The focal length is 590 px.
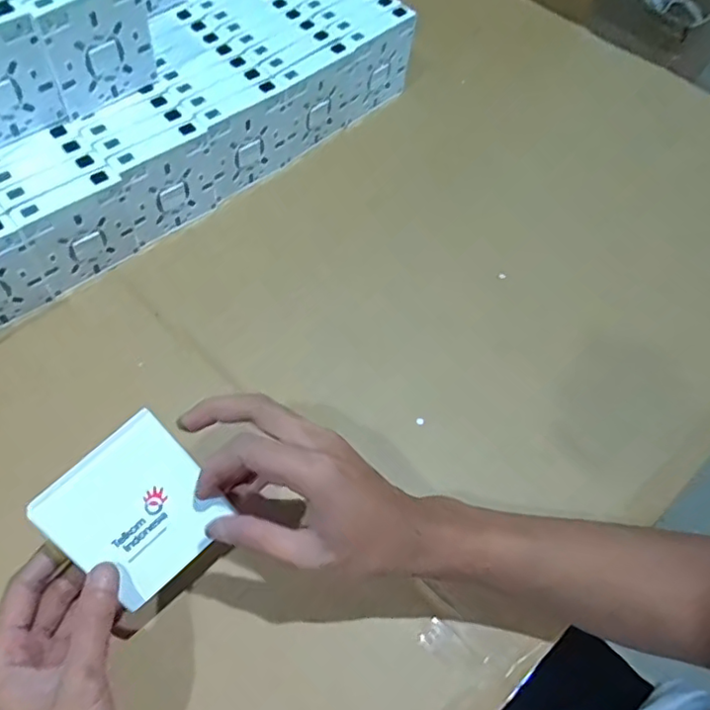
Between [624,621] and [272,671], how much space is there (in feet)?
0.714

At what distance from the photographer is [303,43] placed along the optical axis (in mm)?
564

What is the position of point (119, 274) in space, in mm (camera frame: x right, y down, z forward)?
(-210, -71, 507)

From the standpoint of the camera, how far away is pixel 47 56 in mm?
431

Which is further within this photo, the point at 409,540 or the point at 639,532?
the point at 639,532

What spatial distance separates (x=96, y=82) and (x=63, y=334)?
20.6 cm

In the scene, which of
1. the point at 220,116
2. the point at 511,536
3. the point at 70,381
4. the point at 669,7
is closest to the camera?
the point at 511,536

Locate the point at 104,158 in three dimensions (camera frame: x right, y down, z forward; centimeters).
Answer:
(-20.0, -15.5, 45.9)

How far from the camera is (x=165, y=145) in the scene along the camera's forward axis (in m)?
0.481

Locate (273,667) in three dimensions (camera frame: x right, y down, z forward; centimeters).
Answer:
(-5.3, 20.1, 36.3)

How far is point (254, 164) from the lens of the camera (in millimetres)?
567

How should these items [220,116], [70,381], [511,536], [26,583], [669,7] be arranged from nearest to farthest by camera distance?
1. [26,583]
2. [511,536]
3. [70,381]
4. [220,116]
5. [669,7]

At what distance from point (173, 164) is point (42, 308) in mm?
165

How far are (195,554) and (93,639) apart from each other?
0.072 meters

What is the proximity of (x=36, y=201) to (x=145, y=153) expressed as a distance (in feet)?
0.312

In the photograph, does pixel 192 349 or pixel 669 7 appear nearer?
pixel 192 349

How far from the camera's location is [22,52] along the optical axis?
0.417 metres

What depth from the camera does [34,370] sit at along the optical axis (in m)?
0.450

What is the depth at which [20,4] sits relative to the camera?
40.5 cm

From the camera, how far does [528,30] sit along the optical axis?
2.709 feet

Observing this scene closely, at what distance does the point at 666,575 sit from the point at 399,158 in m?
0.455

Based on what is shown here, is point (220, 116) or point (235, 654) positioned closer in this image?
point (235, 654)

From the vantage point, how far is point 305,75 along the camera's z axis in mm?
544
